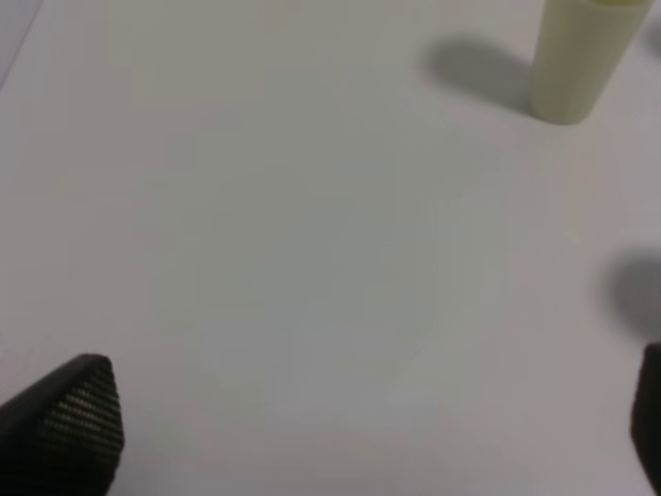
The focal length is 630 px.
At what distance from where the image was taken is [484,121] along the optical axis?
0.467m

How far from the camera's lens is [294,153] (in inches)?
17.74

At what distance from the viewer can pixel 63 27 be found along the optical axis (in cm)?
55.8

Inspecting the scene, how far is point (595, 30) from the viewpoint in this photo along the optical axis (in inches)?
14.66

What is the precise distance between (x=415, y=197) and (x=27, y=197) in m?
0.262

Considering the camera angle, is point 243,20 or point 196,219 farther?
point 243,20

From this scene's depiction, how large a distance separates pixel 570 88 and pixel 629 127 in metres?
0.071

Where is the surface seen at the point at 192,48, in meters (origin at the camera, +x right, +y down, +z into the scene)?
(-0.115, -0.166, 0.534)

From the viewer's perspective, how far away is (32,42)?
54.4cm

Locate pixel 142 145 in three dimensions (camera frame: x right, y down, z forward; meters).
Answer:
(-0.136, -0.072, 0.459)

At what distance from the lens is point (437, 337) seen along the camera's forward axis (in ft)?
1.164

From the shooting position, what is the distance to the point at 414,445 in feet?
1.039

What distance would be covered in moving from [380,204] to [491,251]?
0.257 feet

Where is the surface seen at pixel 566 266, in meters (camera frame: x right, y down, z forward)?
(0.144, 0.013, 0.384)

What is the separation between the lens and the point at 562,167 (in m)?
0.436

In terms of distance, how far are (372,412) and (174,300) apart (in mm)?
135

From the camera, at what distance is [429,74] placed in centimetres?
50.3

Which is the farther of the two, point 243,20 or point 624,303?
point 243,20

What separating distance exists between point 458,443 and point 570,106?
25.1cm

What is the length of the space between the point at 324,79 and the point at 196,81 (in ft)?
0.336
